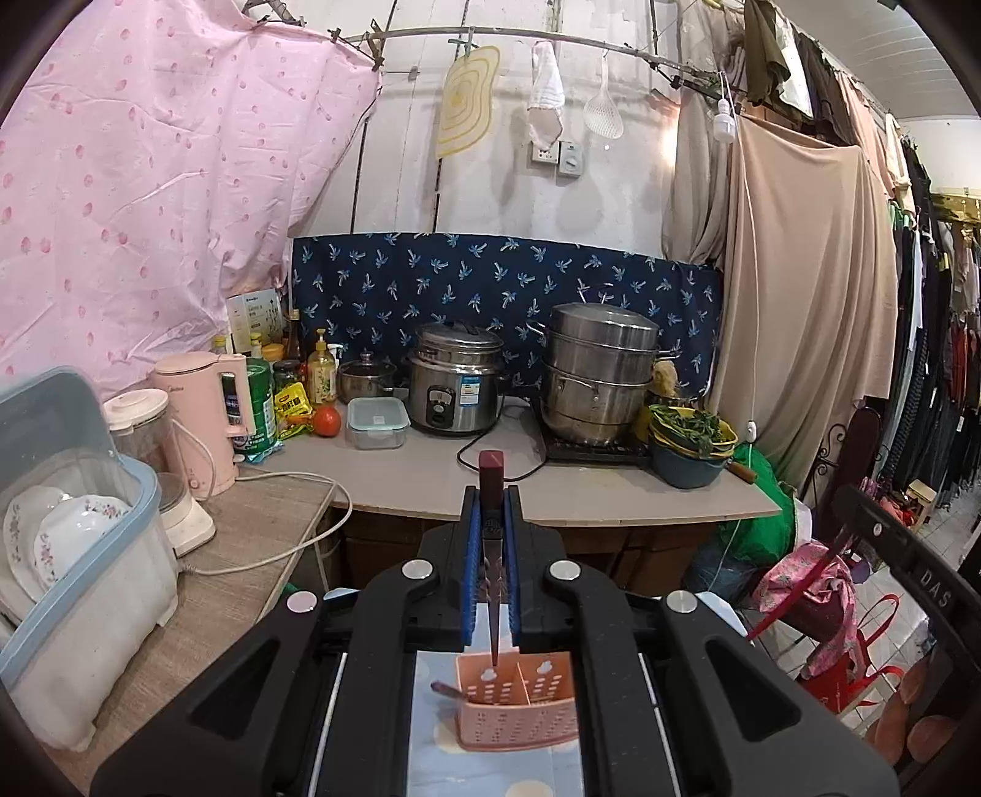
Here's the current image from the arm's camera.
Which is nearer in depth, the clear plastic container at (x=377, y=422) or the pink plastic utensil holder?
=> pink plastic utensil holder
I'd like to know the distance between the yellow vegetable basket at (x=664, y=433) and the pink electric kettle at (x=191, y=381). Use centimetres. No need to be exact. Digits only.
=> 99
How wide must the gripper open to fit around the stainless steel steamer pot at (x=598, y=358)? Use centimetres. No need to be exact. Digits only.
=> 27
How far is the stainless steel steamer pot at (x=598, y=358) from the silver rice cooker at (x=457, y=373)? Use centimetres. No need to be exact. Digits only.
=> 34
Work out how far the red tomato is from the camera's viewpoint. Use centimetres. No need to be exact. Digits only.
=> 88
